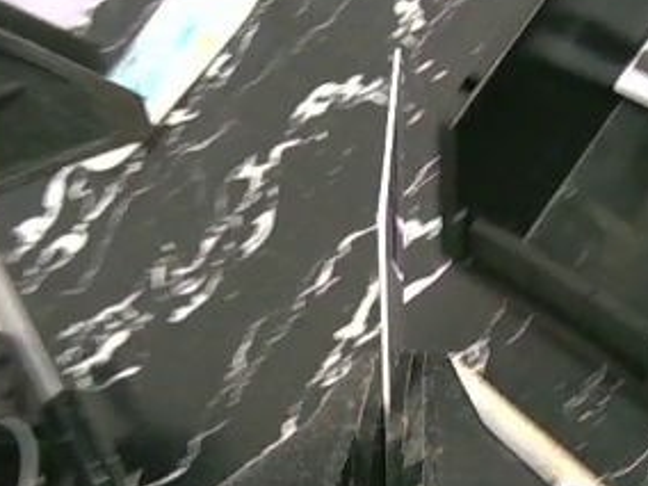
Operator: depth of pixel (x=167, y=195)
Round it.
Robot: 21 inches.
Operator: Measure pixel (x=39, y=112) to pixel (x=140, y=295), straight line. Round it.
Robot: 11 inches.
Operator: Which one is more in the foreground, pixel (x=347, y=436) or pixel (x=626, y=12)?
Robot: Pixel (x=347, y=436).
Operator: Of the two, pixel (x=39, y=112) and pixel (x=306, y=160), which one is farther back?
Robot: Pixel (x=306, y=160).
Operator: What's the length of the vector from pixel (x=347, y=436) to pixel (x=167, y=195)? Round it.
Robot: 17 inches.
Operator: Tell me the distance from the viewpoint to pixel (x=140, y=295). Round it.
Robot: 20 inches.
